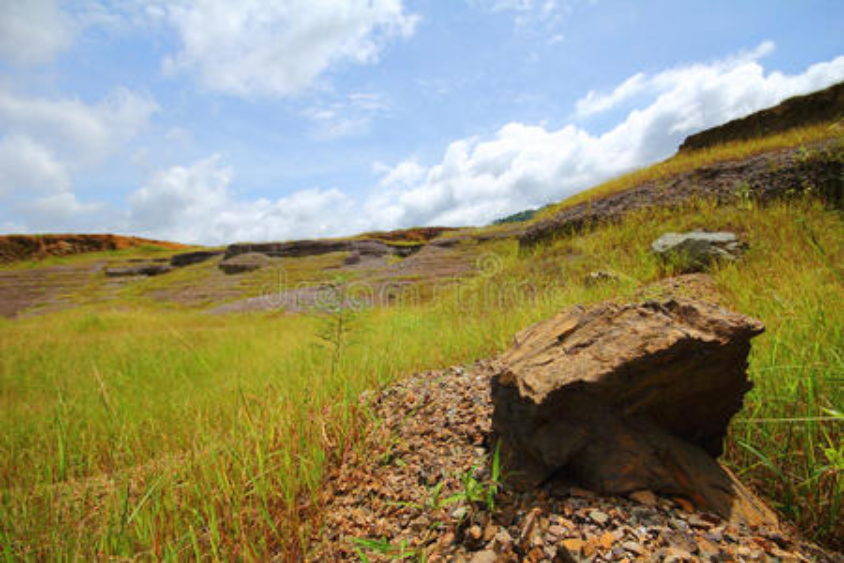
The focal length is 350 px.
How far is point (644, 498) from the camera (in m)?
0.953
